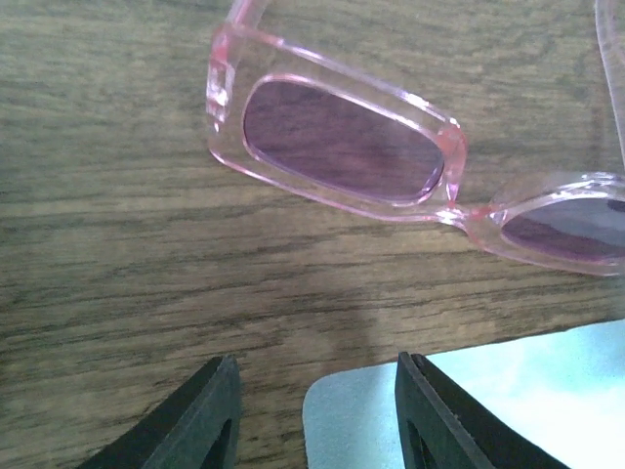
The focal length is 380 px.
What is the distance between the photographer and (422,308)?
11.6 centimetres

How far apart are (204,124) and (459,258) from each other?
0.291ft

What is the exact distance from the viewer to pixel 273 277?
107 mm

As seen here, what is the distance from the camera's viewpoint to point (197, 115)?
11.2 centimetres

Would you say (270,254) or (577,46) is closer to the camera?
(270,254)

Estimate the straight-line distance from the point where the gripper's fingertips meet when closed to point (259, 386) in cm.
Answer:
1.7

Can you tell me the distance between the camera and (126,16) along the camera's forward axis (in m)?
0.114

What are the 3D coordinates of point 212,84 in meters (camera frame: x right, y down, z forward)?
(-0.032, -0.046, 0.115)

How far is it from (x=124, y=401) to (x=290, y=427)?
0.138 feet

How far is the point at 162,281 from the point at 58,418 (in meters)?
0.038

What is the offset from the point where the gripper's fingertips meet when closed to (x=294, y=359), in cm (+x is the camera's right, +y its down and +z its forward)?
(-0.7, -0.2, 0.9)

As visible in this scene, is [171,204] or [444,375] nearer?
[444,375]

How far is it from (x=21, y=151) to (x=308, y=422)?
0.103m

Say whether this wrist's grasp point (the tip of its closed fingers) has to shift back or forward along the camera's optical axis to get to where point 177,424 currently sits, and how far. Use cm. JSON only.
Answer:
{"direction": "back", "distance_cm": 3.5}

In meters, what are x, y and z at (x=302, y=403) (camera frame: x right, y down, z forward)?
(-0.004, 0.044, 0.102)

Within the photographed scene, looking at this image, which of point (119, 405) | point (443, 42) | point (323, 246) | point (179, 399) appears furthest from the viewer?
point (443, 42)

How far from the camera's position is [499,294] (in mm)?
123

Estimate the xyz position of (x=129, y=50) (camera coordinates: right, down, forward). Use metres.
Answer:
(-0.055, -0.055, 0.111)

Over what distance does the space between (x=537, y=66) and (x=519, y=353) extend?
110mm

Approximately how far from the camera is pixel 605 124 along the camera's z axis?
0.151m

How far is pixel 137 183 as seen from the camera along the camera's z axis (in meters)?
0.104

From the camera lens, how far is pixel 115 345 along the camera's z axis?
94 millimetres

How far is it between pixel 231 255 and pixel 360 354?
0.150 feet

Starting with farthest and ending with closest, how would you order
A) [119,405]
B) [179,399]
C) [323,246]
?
1. [323,246]
2. [119,405]
3. [179,399]

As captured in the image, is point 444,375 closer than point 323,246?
Yes

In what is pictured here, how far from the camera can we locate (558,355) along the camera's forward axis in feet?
0.405

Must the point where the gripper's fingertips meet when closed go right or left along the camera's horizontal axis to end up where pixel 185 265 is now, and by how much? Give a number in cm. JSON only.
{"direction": "left", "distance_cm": 3.6}
